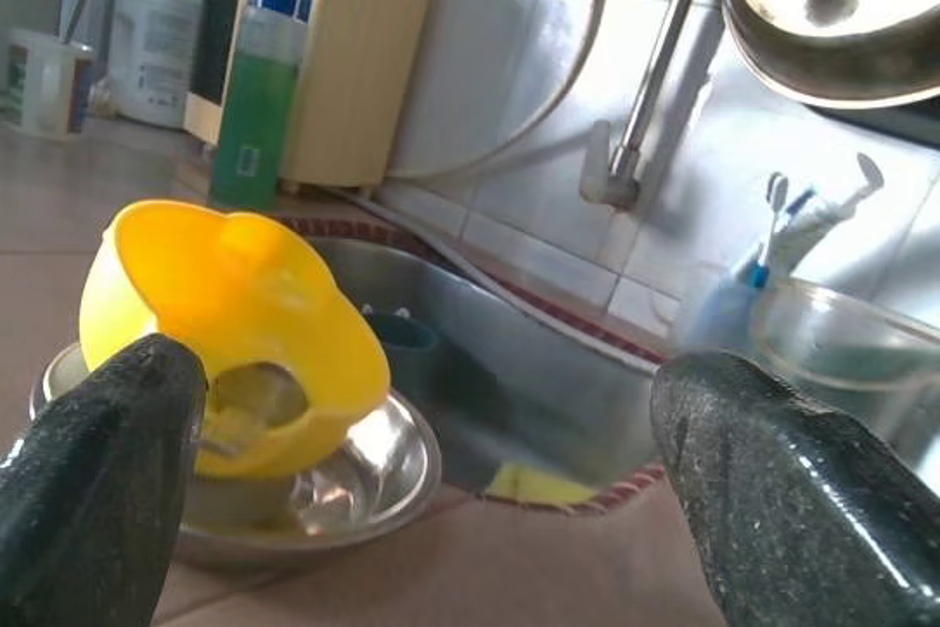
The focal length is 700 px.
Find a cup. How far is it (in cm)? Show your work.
Position in the image: (49, 70)
Edges: (38, 136), (54, 37)
Apparent span = √((54 - 38)² + (136 - 37)²) = 100 px
Real span ≈ 9.6 cm
Depth = focal length × real span / apparent span = 700 × 9.6 / 100 = 67.2 cm
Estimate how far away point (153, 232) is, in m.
0.249
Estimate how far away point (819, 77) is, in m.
0.504
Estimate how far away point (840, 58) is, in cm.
48.2
